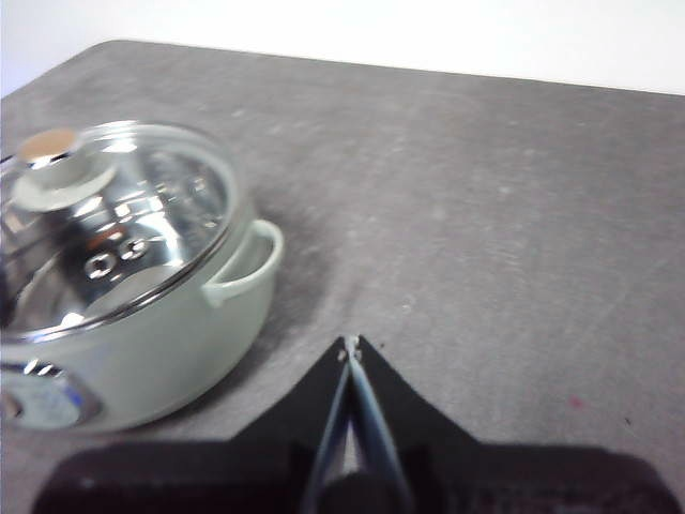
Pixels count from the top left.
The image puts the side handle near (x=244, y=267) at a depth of 352 millimeters.
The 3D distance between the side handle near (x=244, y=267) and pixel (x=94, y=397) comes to 131 millimeters.
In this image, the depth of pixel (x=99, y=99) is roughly 791 millimeters.
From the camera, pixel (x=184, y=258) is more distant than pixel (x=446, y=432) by 403 millimeters.
